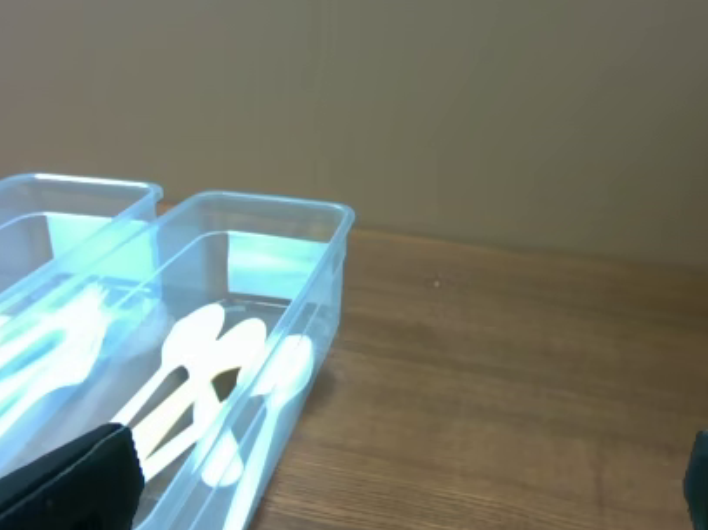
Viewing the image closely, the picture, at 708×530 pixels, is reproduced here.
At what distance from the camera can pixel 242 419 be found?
0.839 ft

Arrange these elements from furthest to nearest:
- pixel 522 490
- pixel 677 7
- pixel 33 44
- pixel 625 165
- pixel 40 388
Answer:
1. pixel 33 44
2. pixel 625 165
3. pixel 677 7
4. pixel 40 388
5. pixel 522 490

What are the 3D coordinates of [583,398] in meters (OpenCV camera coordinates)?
(0.164, 0.096, 0.390)

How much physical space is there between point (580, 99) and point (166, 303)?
42.0 cm

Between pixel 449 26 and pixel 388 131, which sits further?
pixel 388 131

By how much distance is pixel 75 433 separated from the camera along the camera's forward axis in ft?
1.18

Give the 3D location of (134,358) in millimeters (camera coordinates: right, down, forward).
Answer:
(-155, 67, 425)

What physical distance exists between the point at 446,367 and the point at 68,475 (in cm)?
35.9

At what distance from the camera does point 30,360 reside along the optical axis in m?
0.39

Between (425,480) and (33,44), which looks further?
(33,44)

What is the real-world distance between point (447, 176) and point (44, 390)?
0.41 meters

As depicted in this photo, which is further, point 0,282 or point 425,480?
point 0,282

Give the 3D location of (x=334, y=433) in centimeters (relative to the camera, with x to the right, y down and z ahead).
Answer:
(-1.1, 10.5, 35.9)

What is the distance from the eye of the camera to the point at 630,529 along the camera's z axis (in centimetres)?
29.4

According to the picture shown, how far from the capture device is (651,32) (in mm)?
486

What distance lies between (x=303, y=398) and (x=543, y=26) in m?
0.40

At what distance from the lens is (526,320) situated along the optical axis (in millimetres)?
482

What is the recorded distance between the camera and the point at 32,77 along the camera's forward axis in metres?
0.68

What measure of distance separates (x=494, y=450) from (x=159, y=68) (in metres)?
0.53

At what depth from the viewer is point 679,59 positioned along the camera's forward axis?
1.607ft

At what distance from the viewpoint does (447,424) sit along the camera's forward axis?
0.37 metres

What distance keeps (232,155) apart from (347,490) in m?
0.44

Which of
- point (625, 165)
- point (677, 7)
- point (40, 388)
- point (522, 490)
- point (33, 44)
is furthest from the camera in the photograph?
point (33, 44)
